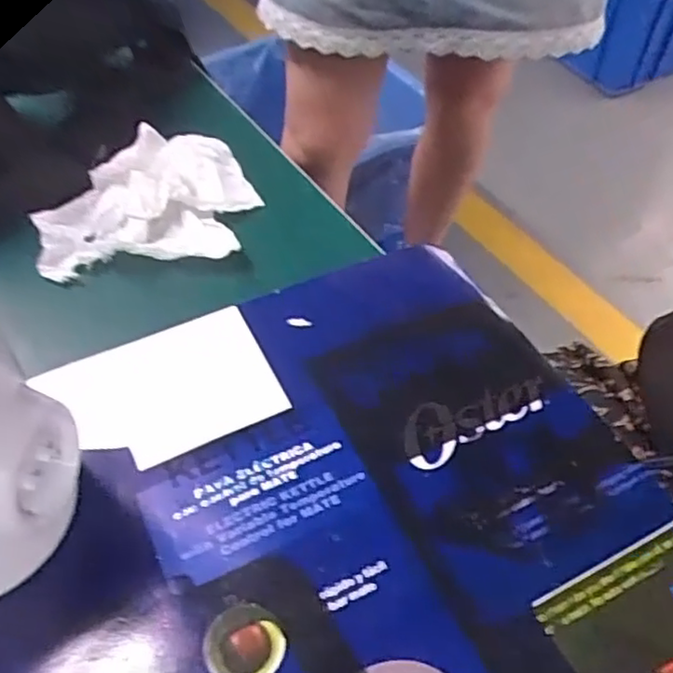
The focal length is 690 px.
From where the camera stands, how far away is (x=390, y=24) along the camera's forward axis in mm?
691

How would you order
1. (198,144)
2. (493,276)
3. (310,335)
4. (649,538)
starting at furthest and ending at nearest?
(493,276) → (198,144) → (310,335) → (649,538)

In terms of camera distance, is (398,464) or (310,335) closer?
(398,464)

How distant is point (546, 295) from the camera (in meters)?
1.329

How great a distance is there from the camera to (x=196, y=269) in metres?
0.312

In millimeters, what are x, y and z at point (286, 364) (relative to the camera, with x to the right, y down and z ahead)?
(-21, 12, 286)

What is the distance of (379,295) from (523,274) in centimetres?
106.7

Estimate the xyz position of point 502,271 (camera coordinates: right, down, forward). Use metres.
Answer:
(0.318, -0.124, 1.311)

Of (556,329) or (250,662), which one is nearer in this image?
(250,662)

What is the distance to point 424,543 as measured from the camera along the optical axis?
0.243 meters

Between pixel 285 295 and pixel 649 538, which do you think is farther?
pixel 285 295

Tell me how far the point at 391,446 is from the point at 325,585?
60mm

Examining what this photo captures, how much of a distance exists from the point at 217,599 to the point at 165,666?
0.025m

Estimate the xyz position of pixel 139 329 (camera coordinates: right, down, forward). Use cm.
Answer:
(-8.4, -0.3, 29.4)

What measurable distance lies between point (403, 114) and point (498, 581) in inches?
44.76

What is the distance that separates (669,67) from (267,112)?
115.5 centimetres

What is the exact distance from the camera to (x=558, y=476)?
10.31 inches

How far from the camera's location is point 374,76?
2.475ft

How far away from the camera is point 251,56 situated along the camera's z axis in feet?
3.679

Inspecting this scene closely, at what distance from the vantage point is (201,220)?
1.086 feet

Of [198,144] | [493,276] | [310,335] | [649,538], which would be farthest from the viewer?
[493,276]

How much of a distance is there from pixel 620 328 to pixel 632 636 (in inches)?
47.16

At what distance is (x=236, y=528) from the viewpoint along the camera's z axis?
9.58 inches
